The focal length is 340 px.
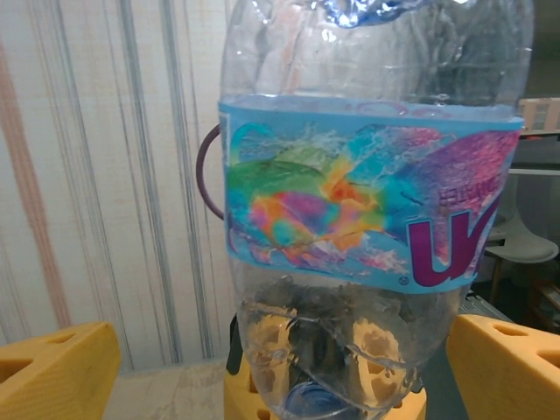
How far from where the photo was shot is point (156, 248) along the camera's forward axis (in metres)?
0.735

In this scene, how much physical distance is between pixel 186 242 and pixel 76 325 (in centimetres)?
31.0

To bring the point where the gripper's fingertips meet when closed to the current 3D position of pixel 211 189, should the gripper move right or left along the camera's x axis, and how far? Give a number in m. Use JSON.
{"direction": "left", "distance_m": 0.138}

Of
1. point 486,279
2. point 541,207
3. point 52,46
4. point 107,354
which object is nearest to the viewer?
point 107,354

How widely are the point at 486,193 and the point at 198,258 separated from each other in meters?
0.735

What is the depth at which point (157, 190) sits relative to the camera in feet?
2.295

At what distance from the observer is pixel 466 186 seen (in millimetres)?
64

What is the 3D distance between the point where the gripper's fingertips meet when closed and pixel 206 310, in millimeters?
754

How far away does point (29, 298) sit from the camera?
71.4 centimetres

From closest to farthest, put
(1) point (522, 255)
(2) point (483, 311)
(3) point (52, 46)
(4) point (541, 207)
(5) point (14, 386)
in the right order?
(5) point (14, 386)
(3) point (52, 46)
(2) point (483, 311)
(1) point (522, 255)
(4) point (541, 207)

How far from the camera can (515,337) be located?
7.5 centimetres

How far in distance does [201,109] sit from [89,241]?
1.171ft

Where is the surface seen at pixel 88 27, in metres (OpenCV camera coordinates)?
(-0.329, -0.316, 0.592)

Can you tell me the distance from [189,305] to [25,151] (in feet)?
1.490

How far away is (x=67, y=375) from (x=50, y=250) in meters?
0.750

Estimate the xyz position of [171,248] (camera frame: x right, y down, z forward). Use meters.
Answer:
(-0.227, 0.089, 0.741)

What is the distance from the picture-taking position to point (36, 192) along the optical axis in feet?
2.154

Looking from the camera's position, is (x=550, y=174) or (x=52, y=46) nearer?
(x=52, y=46)

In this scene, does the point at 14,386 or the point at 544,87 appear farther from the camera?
the point at 544,87

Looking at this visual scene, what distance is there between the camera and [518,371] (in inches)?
2.64

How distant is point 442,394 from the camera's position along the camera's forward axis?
2.030ft

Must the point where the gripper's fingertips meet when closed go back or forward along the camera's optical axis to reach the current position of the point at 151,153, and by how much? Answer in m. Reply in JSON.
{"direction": "forward", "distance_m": 0.583}

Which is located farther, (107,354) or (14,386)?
(107,354)

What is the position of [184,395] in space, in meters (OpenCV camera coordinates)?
(-0.184, 0.376, 0.676)

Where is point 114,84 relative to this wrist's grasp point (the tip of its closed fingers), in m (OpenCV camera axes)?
(-0.302, -0.263, 0.534)

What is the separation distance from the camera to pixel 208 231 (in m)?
0.745

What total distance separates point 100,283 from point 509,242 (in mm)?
2123
